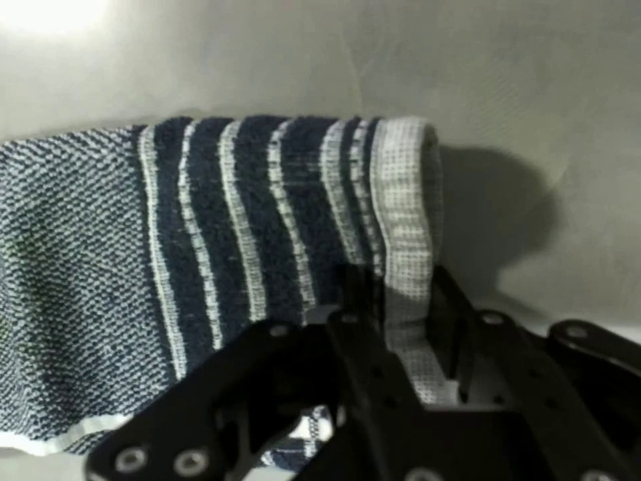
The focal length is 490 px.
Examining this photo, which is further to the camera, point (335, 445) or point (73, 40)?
point (73, 40)

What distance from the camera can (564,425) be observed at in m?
0.082

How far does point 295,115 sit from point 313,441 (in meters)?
0.121

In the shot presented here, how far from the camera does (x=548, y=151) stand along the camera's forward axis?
159 mm

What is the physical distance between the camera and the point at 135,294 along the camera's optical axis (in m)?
0.196

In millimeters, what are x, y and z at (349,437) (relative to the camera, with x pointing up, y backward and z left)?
(-36, -88, -5)

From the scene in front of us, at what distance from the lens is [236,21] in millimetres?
180

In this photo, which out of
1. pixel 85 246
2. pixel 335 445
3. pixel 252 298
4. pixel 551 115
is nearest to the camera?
pixel 335 445

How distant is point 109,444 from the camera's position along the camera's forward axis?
0.273ft

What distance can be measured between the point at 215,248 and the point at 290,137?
0.050 metres

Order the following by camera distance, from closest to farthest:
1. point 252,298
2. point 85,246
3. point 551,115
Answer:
point 551,115, point 252,298, point 85,246

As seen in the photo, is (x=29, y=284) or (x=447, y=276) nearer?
(x=447, y=276)

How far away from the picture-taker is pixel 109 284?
0.200 meters

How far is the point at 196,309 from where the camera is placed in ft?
0.615

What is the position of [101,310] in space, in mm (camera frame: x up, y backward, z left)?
(-29, -203, 92)

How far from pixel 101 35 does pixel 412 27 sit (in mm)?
125

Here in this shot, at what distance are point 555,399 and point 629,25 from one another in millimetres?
118

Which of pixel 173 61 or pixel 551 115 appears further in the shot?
pixel 173 61

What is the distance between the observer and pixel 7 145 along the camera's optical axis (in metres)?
0.207

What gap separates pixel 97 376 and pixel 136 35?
5.63 inches

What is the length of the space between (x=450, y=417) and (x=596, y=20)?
0.128 metres

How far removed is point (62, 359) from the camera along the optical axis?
0.684ft

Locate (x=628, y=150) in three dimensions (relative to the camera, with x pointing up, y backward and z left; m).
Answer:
(0.027, -0.153, -0.094)
